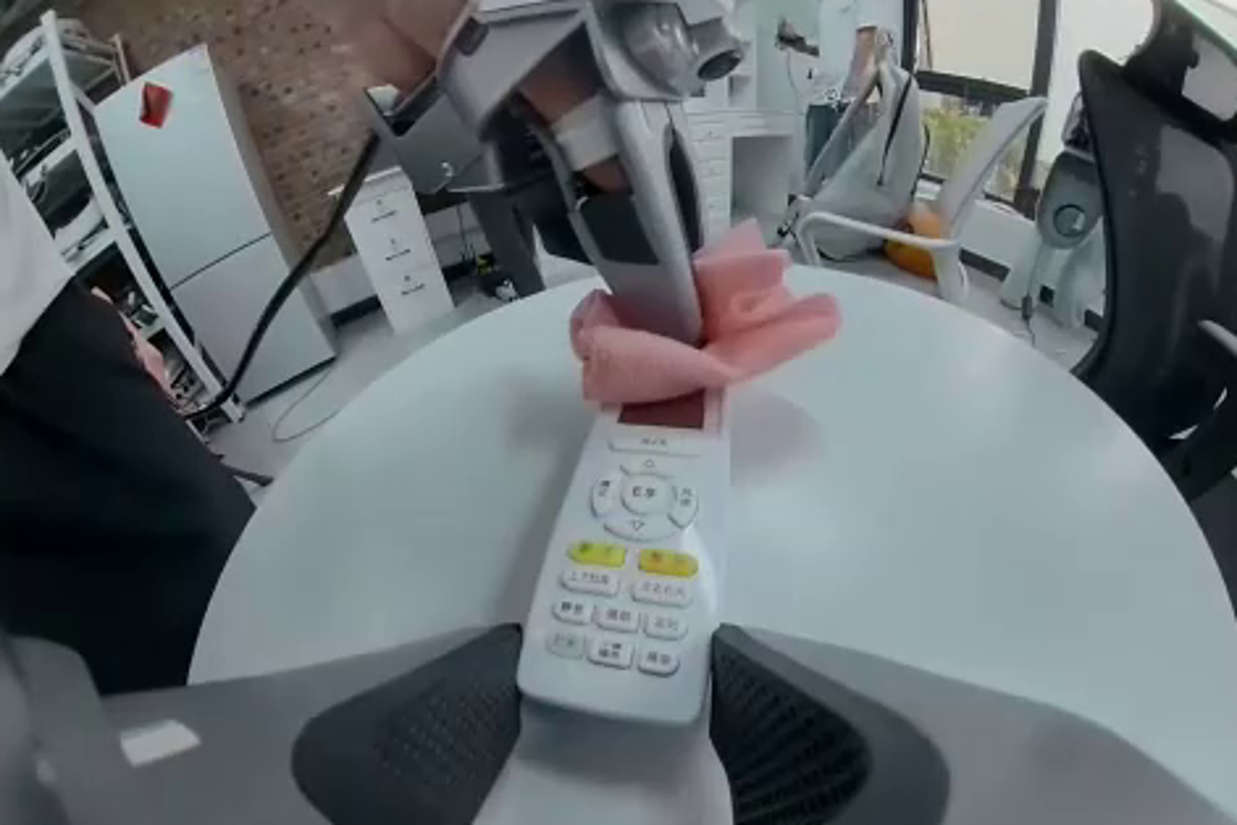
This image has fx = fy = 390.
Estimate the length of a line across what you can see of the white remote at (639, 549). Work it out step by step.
Actual size ≈ 4.7 cm
Edges: (552, 534), (720, 564)
Apparent size = √((720 − 552)² + (564 − 534)²) = 171 px
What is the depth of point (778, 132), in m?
2.136
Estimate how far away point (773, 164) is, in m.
2.340
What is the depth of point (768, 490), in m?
0.155
